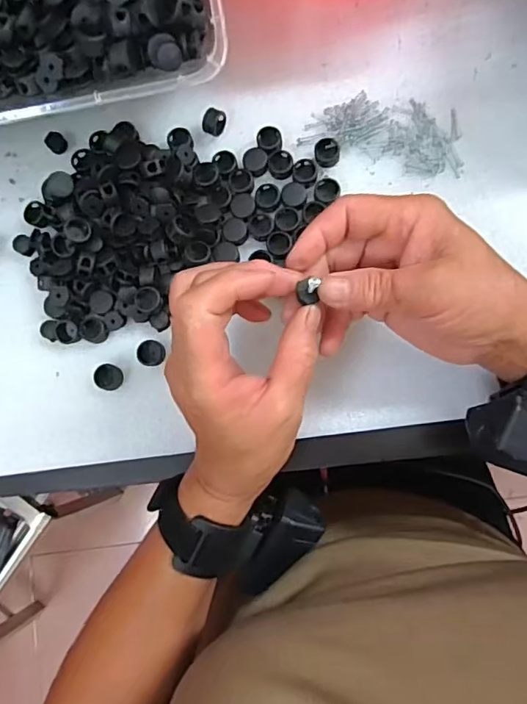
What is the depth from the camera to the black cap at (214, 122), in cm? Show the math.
Opposite edges: (214, 107), (214, 137)
Real span across the line of sight ≈ 2.0 cm
Span in pixels = 137 − 107 = 30 px
Focal length ≈ 520 px
Distance = focal length × real span / span in pixels = 520 × 2.0 / 30 = 34.7 cm
